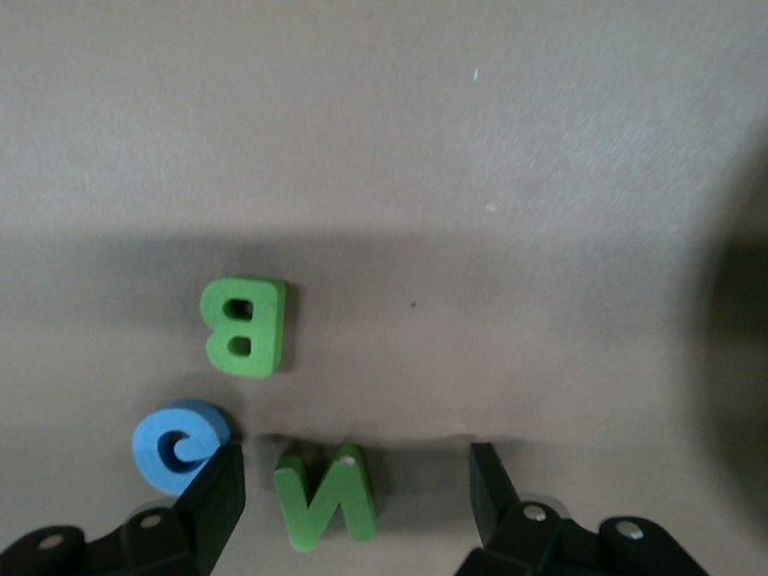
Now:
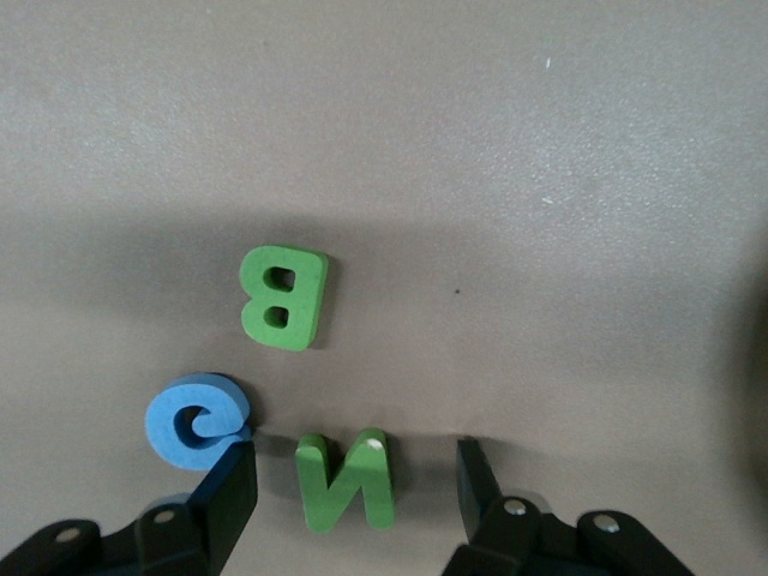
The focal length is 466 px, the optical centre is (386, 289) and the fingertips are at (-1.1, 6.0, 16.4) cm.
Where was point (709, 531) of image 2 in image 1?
[688, 514]
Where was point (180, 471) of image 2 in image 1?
[167, 495]
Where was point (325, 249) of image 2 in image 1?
[281, 275]
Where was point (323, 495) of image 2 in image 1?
[304, 514]
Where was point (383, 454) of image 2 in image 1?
[357, 470]
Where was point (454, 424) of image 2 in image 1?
[427, 433]
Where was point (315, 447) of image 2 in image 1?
[291, 468]
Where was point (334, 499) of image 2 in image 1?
[315, 517]
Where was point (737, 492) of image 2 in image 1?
[711, 474]
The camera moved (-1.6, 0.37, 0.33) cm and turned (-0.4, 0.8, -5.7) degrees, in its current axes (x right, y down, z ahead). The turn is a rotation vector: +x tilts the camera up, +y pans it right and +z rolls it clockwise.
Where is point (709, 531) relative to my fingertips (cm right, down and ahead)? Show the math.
Same point in image 1: (688, 514)
Lens distortion: small
With the camera's turn undone = (688, 514) rotated by (0.4, -0.8, 5.7) degrees = (655, 536)
Parallax in x = 655 - 709 = -54 px
Pixels from centre = 655 - 386 = 269 px
Depth = (focal length * move right - pixels from centre * move ahead) / parallax = (466 * (-1.6) - 269 * 0.33) / (-54) = (-745.6 - 88.77) / (-54) = -834.37 / (-54) = 15.5 cm
Right of the camera ~ 10.9 cm
Down from the camera ~ 8.1 cm
Offset = (right, down, depth) - fingertips = (10.9, 8.1, 15.5) - (-1.1, 6.0, 16.4) = (12.0, 2.1, -0.9) cm
Between the fingers? no
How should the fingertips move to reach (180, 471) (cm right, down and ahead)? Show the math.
Same point in image 1: (167, 495)
Lens distortion: small
With the camera's turn undone = (167, 495) rotated by (0.4, -0.8, 5.7) degrees = (140, 469)
Parallax in x = 140 - 180 = -40 px
Pixels from centre = 140 - 386 = -246 px
Depth = (focal length * move right - pixels from centre * move ahead) / parallax = (466 * (-1.6) - (-246) * 0.33) / (-40) = (-745.6 - (-81.18)) / (-40) = -664.42 / (-40) = 16.6 cm
Right of the camera = (x - centre x) * depth / focal length = (180 - 386) * 16.6 / 466 = -7.3 cm
Down from the camera = (y - centre y) * depth / focal length = (471 - 289) * 16.6 / 466 = 6.5 cm
Offset = (right, down, depth) - fingertips = (-7.3, 6.5, 16.6) - (-1.1, 6.0, 16.4) = (-6.2, 0.5, 0.2) cm
Between the fingers? no
